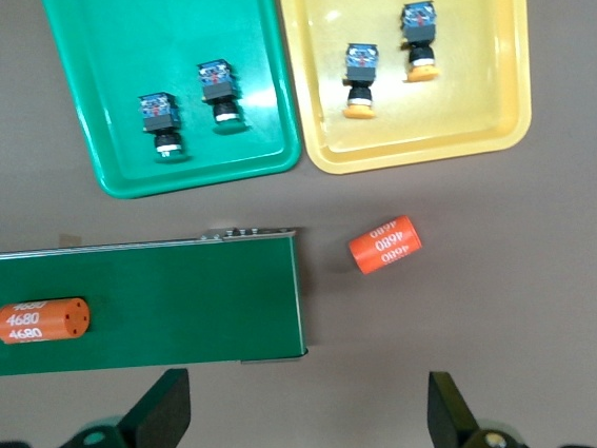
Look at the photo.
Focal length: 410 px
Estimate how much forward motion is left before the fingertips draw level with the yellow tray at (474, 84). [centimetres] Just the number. 34.7
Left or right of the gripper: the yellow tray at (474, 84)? right
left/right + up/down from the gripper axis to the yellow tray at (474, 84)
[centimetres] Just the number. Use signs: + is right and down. 17.6, -19.9
